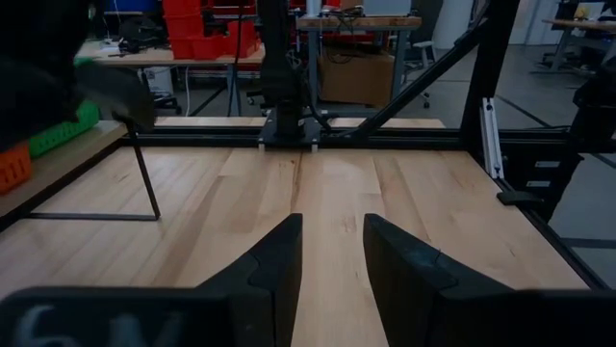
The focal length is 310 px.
Q1. how much to nudge the hand left or right for the orange basket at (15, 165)
A rough figure will do.
A1. left by 241 mm

Q2. Determine if the end effector, advanced 58 mm along its pointing direction, would still be short of the orange basket. True or false?
A2. true

